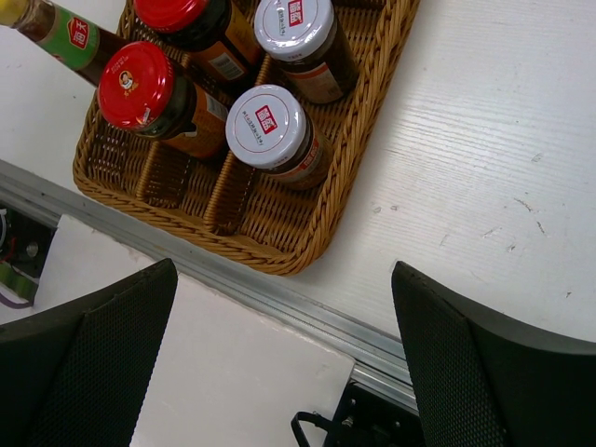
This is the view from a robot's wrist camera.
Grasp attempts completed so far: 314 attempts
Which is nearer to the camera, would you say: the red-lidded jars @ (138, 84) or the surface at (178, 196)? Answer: red-lidded jars @ (138, 84)
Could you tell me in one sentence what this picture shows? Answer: Seen from above between two dark gripper fingers, a brown wicker tray holds two red-lidded jars, two silvery-lidded jars and a bottle with a yellow cap on a white surface.
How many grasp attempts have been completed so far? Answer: So far, 314 grasp attempts have been completed.
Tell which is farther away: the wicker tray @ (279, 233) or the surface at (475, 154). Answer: wicker tray @ (279, 233)
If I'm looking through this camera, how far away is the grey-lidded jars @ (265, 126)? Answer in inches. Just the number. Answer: 10.4
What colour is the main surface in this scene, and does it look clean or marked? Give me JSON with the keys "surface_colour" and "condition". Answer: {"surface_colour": "white", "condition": "marked with a few small dark scuffs"}
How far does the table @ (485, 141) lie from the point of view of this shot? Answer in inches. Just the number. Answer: 12.1
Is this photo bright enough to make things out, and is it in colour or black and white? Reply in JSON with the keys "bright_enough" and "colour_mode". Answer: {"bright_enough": true, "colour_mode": "colour"}
